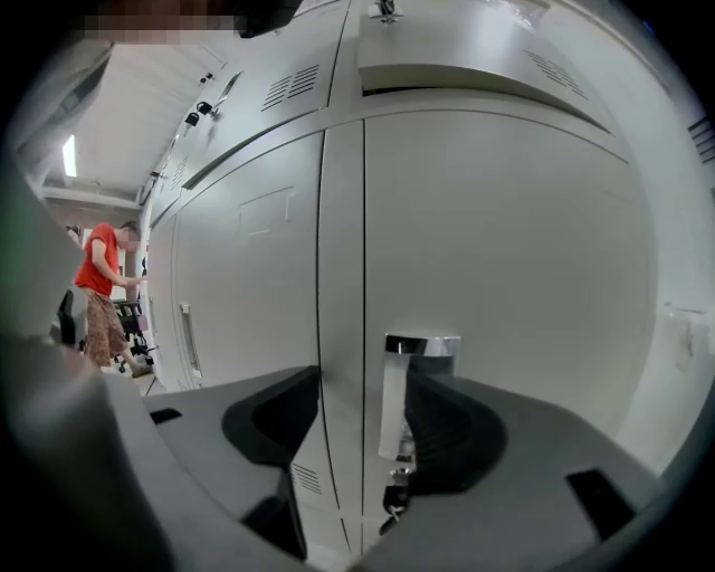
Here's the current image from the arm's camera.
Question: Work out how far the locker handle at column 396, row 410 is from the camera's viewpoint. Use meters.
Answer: 0.09 meters.

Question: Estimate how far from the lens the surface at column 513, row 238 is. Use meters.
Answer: 0.07 meters.

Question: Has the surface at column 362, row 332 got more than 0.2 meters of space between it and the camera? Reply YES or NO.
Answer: NO.

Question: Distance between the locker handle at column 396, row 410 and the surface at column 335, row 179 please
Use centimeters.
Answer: 15 centimeters.

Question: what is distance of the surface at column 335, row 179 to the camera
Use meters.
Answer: 0.10 meters.

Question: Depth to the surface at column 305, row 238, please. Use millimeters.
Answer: 106 millimeters.

